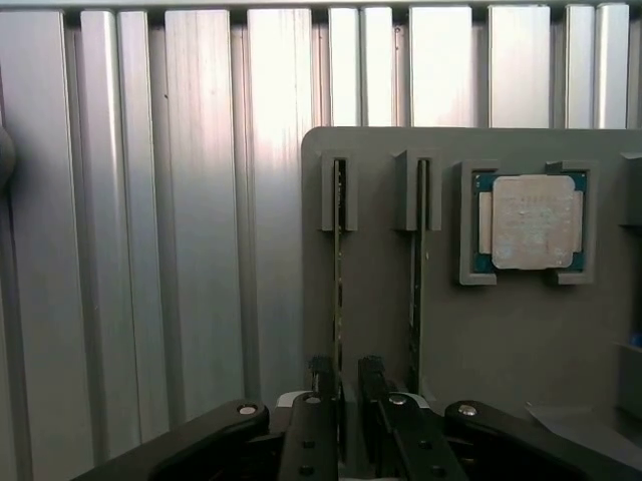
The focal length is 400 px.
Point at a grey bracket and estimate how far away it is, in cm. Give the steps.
Pixel: (331, 157)
Edge pixels: (321, 190), (357, 190)
Span in the image = 357 − 321 = 36 px
Real span ≈ 1.6 cm
Distance from the camera = focal length × real span / span in the image = 400 × 1.6 / 36 = 17.8 cm
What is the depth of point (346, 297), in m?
0.193
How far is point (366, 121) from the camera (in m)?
0.195
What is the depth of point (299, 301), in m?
0.197
